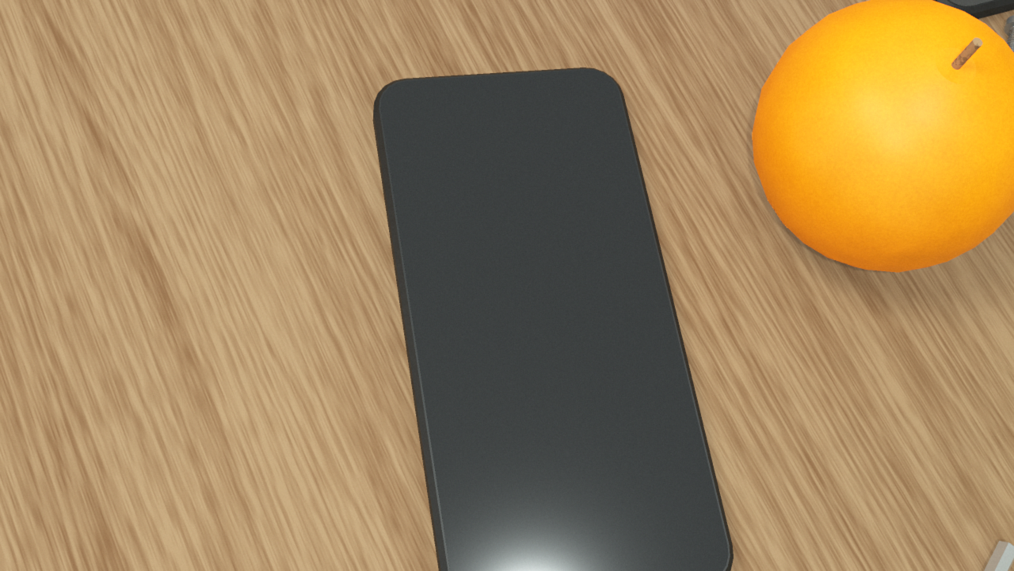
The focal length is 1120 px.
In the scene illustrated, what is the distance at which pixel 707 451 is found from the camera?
0.297 m

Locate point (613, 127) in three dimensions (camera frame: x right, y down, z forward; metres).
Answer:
(0.032, -0.047, 0.332)

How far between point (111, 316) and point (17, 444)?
0.130ft

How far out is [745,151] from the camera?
0.346 m

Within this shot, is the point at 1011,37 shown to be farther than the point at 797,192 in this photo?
Yes

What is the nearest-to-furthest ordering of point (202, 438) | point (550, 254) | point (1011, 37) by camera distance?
point (202, 438) → point (550, 254) → point (1011, 37)

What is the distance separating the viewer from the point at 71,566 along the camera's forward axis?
26.9cm

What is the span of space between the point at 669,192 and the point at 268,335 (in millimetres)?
125

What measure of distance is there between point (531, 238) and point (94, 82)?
13.3 cm

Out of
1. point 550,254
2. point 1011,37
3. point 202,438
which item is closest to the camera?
point 202,438

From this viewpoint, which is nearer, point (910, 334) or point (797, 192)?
point (797, 192)

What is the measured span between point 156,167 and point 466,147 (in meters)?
0.087

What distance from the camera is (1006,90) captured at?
283mm

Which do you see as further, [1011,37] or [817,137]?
[1011,37]

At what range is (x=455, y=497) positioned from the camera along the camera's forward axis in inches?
11.09

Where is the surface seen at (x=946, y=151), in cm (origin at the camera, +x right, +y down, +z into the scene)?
(10.9, -3.3, 27.7)

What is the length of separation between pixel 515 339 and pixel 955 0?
19.6cm

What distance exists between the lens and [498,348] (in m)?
0.299

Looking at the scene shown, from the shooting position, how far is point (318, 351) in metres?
0.300

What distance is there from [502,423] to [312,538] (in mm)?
56

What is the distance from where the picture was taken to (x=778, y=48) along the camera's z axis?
36.3 centimetres

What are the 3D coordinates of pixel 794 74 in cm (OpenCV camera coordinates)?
(7.6, -5.6, 29.7)

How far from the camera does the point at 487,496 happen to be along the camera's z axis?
283mm
